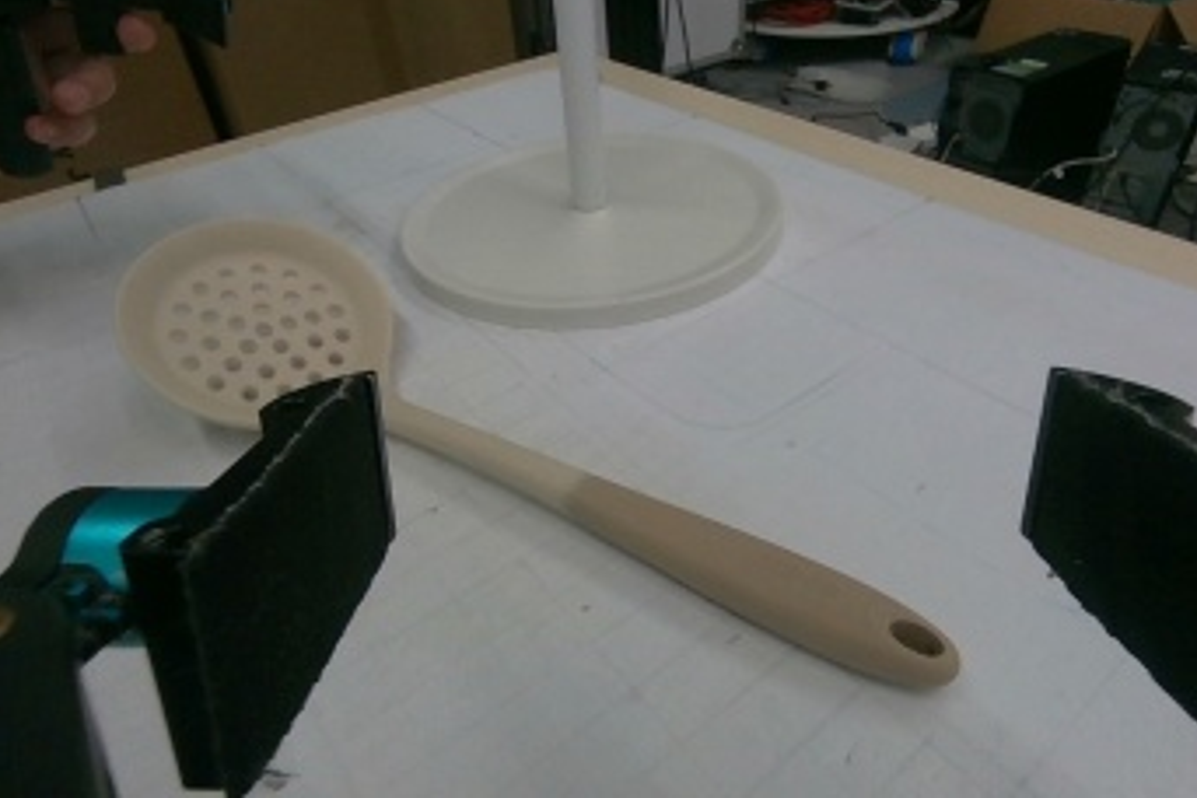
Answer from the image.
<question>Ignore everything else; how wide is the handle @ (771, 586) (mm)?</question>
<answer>19</answer>
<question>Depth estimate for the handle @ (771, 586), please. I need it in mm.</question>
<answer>211</answer>
